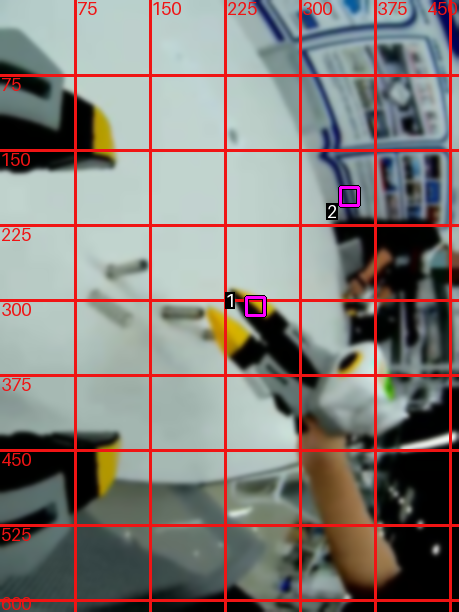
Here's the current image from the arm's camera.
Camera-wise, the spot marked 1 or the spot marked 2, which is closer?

spot marked 1

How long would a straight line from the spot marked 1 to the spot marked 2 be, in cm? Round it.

249

